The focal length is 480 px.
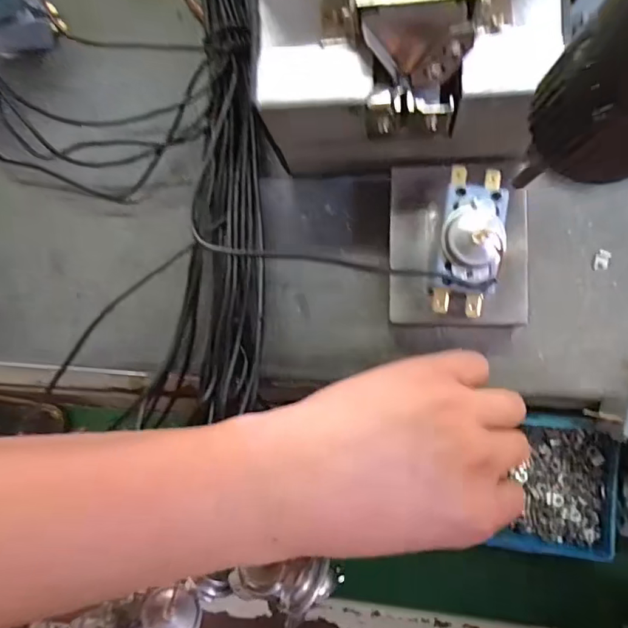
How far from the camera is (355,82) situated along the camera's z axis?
20.0cm

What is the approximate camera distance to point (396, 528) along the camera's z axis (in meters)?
0.19

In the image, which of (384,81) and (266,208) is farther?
(266,208)

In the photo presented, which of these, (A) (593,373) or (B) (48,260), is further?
(B) (48,260)

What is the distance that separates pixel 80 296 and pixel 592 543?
1.052 ft

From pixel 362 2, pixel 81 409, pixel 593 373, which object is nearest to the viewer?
pixel 362 2

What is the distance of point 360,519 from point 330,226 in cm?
15.9

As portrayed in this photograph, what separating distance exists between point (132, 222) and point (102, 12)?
0.15 m

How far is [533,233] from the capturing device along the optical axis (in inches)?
9.93

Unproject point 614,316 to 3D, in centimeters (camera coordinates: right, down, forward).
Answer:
(15.4, 0.1, 24.7)

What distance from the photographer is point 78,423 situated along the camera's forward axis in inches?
12.59

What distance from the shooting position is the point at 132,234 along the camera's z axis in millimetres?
297

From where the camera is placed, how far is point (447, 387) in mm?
205

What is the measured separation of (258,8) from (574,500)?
0.29 meters

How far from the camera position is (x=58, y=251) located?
11.77 inches

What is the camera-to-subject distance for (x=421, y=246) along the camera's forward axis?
9.60 inches

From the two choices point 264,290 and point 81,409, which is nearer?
point 264,290

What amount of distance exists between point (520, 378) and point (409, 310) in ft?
0.24

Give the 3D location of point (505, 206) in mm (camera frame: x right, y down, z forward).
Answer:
(85, -48, 216)

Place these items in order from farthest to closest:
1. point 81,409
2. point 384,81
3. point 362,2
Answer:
point 81,409
point 384,81
point 362,2

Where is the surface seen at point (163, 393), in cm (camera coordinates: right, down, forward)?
(-8.8, 4.6, 28.2)

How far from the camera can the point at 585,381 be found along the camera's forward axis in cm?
24.9

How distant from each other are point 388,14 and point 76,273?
0.23 meters
